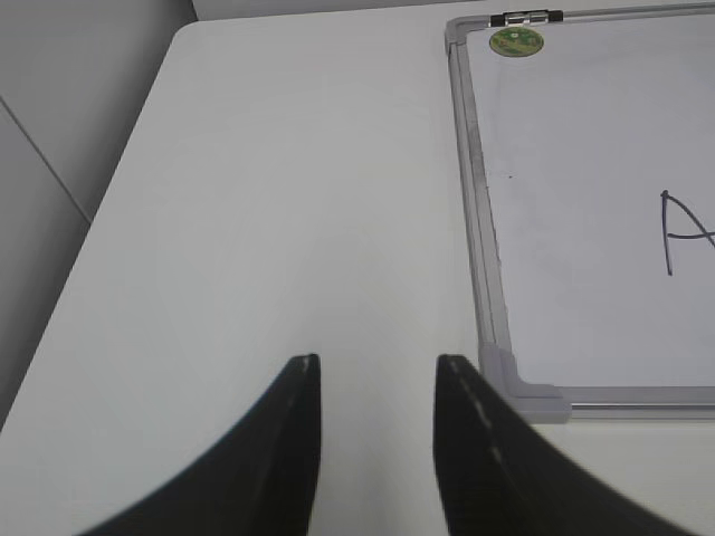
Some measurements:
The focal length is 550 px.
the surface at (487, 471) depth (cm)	7.6
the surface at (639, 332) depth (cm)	36.0
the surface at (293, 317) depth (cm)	39.7
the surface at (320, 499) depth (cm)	31.8
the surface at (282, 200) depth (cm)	47.3
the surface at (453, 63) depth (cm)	56.7
